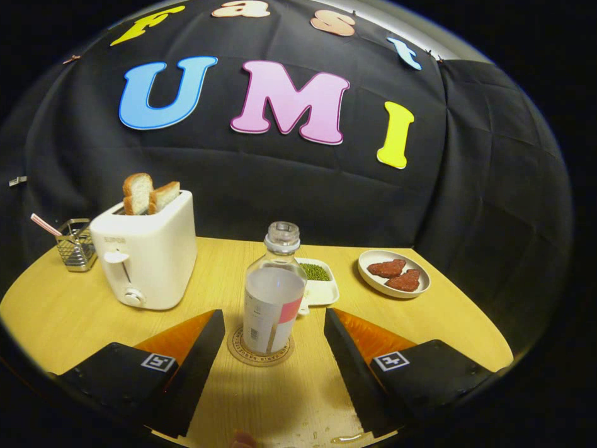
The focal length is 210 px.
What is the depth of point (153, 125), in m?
0.45
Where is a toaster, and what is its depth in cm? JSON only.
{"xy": [147, 256], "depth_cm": 21.9}
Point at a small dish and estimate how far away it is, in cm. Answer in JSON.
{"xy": [325, 289], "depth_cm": 37.7}
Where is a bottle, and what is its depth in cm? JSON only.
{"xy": [273, 297], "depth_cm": 16.9}
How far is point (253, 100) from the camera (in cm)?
48.5
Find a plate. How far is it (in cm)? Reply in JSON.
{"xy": [394, 273], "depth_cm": 44.3}
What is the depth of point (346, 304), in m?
0.35
